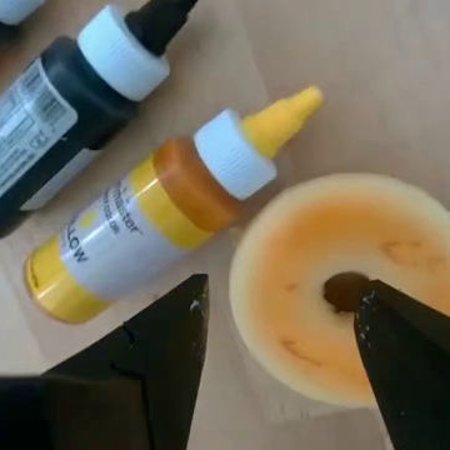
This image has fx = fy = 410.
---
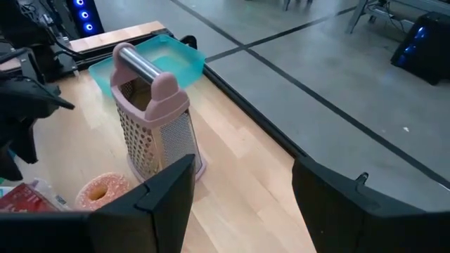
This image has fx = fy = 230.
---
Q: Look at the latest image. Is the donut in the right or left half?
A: left
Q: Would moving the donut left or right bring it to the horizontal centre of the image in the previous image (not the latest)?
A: left
